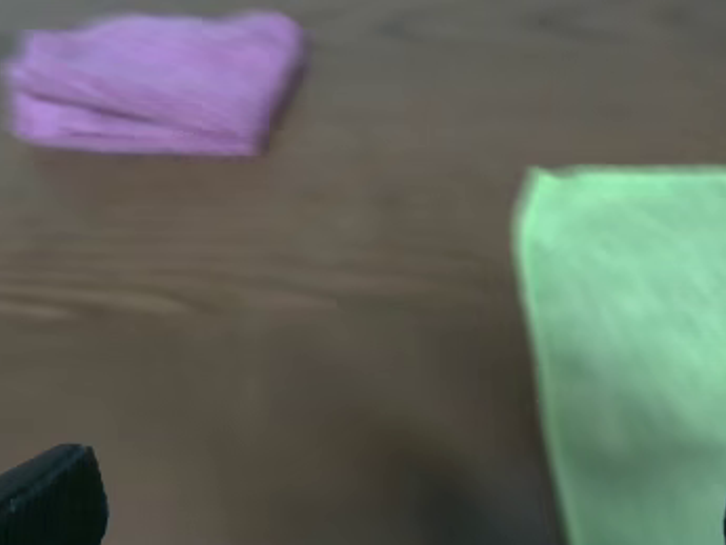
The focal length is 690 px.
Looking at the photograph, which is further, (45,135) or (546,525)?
(45,135)

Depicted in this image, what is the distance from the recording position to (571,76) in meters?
0.431

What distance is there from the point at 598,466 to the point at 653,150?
0.199m

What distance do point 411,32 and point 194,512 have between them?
349 millimetres

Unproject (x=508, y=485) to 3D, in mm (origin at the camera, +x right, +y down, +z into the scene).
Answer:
(57, 83, 269)

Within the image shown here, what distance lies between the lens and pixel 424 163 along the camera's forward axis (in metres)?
0.391

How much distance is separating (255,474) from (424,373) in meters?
0.082

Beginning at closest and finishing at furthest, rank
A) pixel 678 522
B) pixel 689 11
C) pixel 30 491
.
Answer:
pixel 30 491
pixel 678 522
pixel 689 11

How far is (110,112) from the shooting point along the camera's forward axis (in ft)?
1.334

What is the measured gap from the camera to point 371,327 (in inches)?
12.71

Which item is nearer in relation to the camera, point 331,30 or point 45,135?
point 45,135

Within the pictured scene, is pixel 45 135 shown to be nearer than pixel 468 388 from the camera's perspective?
No

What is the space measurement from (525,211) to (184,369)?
0.616 ft

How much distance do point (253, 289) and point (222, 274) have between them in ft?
0.067

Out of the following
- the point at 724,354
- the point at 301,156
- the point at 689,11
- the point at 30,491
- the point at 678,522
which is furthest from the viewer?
the point at 689,11

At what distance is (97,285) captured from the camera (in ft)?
1.169

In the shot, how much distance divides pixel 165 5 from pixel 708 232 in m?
0.431

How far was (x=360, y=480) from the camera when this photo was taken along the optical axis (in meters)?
0.277

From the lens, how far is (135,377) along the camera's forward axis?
319 mm

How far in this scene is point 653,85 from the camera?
1.373 feet

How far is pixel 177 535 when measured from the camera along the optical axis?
27.2 centimetres

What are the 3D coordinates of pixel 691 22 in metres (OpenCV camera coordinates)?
(0.232, -0.177, 0.459)

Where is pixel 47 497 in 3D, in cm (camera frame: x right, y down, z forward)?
(-3.8, 2.7, 8.6)
